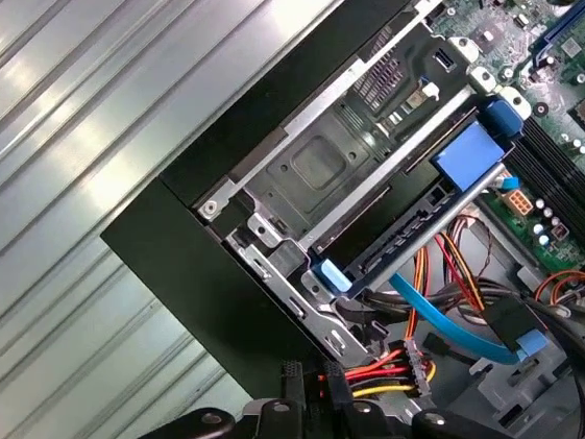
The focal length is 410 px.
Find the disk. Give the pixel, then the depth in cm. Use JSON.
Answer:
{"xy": [389, 238], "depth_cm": 19.3}

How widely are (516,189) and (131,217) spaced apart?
0.931 feet

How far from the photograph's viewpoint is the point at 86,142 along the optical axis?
0.347 meters

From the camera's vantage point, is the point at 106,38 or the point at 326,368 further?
the point at 106,38

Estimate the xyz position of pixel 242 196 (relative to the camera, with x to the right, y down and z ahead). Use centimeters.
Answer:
(-2.1, -1.0, 17.5)

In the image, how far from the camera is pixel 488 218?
13.45 inches

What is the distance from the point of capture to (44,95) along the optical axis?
345 millimetres

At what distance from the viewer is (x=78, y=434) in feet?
1.141

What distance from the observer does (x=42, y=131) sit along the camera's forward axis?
34.5 centimetres

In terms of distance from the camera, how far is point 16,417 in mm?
347

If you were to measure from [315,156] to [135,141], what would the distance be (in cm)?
15.3

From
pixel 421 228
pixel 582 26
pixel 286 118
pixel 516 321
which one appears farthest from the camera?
pixel 582 26

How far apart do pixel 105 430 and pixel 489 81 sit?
384 millimetres

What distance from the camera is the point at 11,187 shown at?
346mm

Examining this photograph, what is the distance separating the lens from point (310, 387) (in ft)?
0.455

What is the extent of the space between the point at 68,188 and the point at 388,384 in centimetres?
30.6

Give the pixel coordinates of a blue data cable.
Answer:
(455, 330)

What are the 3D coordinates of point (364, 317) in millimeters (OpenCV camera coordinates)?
(48, 66, 277)

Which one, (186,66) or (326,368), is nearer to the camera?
(326,368)
